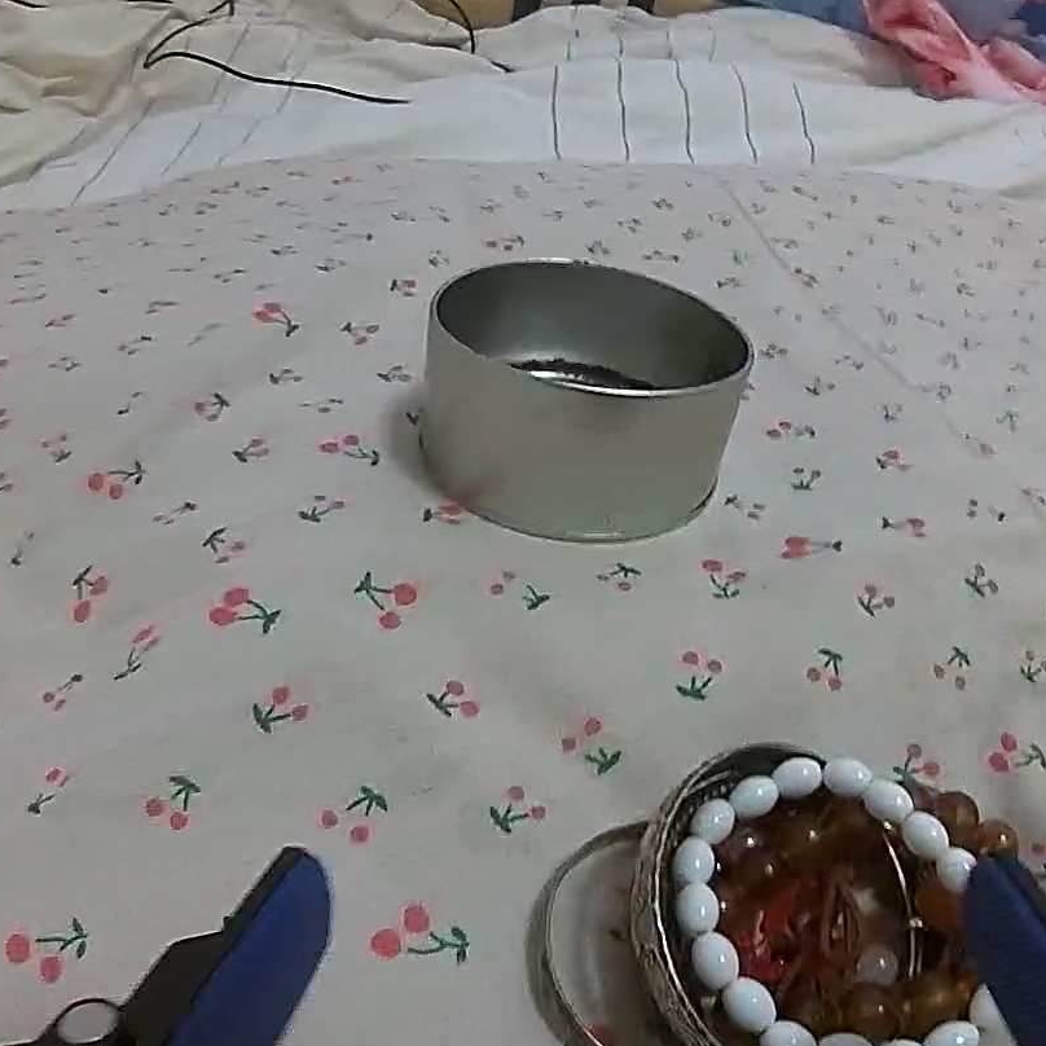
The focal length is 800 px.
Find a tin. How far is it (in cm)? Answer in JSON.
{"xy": [587, 400], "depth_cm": 19.9}
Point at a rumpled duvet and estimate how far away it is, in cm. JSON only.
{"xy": [130, 77], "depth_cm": 47.6}
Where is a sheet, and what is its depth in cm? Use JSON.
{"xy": [0, 568], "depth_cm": 17.9}
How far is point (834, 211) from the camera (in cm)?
44.9
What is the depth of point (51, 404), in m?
0.218
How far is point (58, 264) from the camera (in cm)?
30.5
